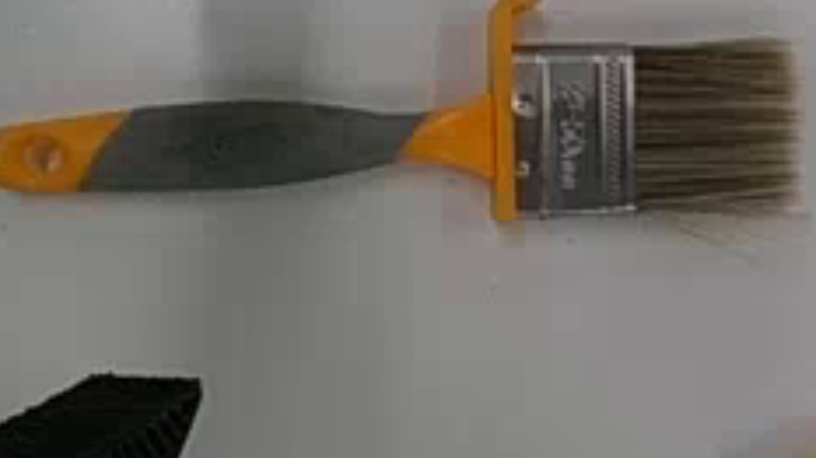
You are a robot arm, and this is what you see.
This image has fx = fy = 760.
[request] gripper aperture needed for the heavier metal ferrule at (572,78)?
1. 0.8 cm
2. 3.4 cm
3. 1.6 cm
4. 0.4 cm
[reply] 2
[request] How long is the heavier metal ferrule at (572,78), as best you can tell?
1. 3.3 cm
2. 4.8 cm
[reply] 2
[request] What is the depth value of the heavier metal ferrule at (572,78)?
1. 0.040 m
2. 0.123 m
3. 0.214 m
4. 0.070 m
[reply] 3
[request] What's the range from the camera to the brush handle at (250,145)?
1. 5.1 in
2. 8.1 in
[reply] 2
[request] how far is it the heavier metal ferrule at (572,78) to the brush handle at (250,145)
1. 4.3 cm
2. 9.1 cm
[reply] 2
